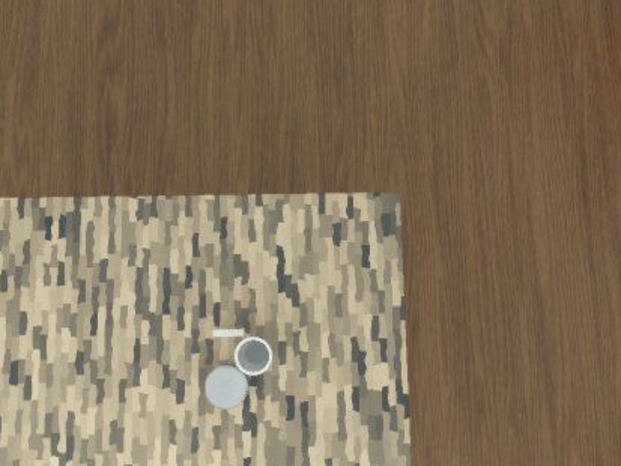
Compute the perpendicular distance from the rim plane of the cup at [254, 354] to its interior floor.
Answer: Around 10.1 centimetres
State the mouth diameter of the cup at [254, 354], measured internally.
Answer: Around 5.9 centimetres
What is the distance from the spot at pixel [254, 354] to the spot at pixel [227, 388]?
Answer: Around 8.8 centimetres
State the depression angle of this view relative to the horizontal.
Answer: Around 80 degrees
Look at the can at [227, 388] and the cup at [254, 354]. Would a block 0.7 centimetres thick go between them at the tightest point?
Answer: Yes
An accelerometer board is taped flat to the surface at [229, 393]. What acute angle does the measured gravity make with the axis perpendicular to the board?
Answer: Around 0 degrees
